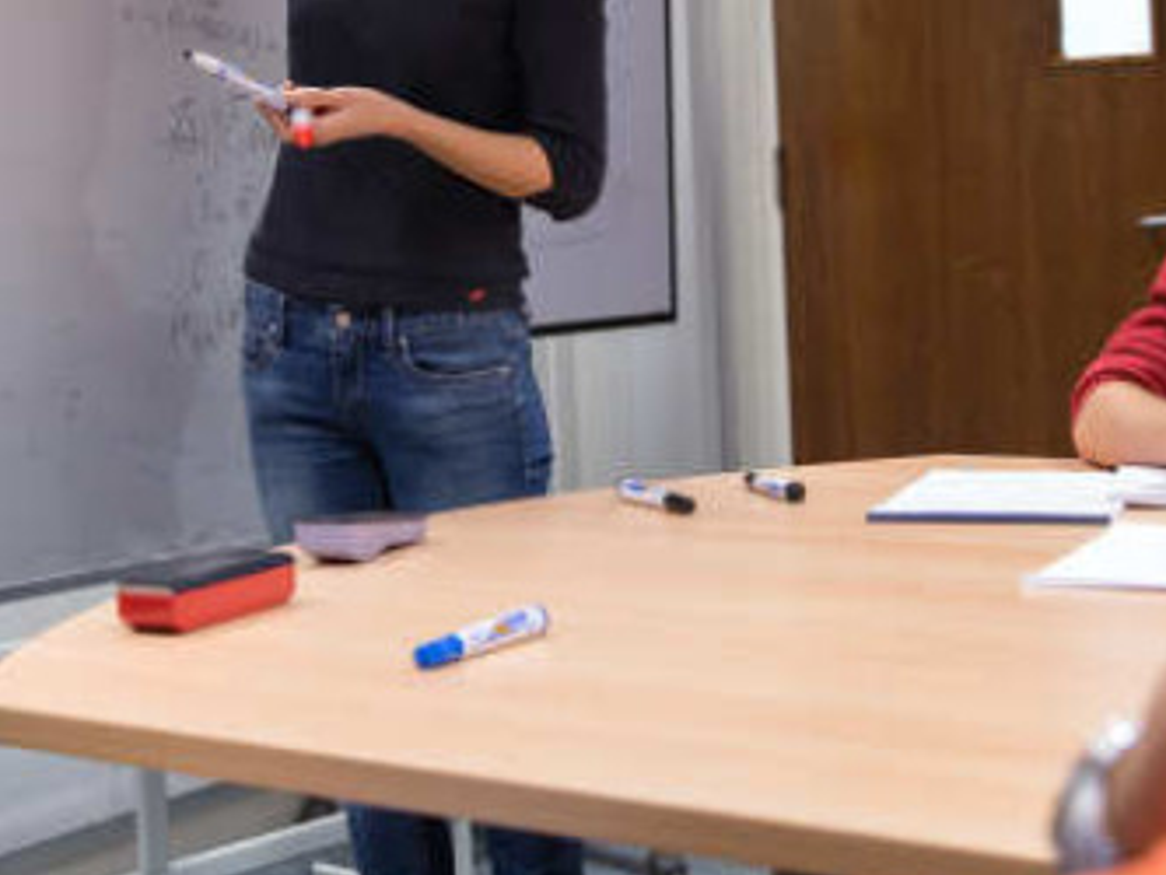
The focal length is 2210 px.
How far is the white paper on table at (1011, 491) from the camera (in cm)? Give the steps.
Endpoints: (877, 503), (1124, 506)
Physical span ≈ 20.2 cm
Span in pixels = √((1124 − 877)² + (506 − 503)²) = 247 px
Depth = focal length × physical span ÷ span in pixels = 2210 × 20.2 ÷ 247 = 180.7 cm
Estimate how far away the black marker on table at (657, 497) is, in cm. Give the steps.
Endpoints: (617, 486), (697, 508)
Physical span ≈ 6.9 cm
Span in pixels = √((697 − 617)² + (508 − 486)²) = 83 px
Depth = focal length × physical span ÷ span in pixels = 2210 × 6.9 ÷ 83 = 183.7 cm
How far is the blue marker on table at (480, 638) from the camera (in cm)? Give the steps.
Endpoints: (412, 661), (549, 616)
Physical span ≈ 8.8 cm
Span in pixels = √((549 − 412)² + (661 − 616)²) = 144 px
Depth = focal length × physical span ÷ span in pixels = 2210 × 8.8 ÷ 144 = 135.1 cm
